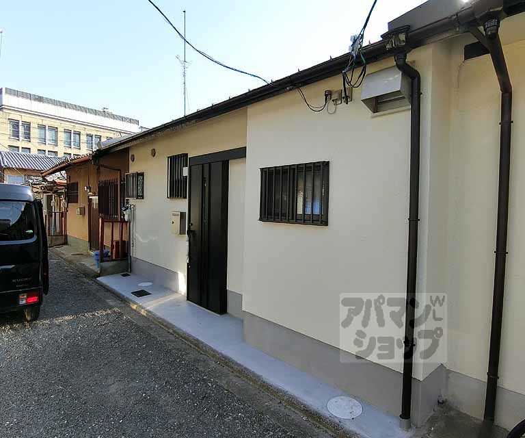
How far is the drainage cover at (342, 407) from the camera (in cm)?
229.1
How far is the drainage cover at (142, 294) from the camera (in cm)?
512.9
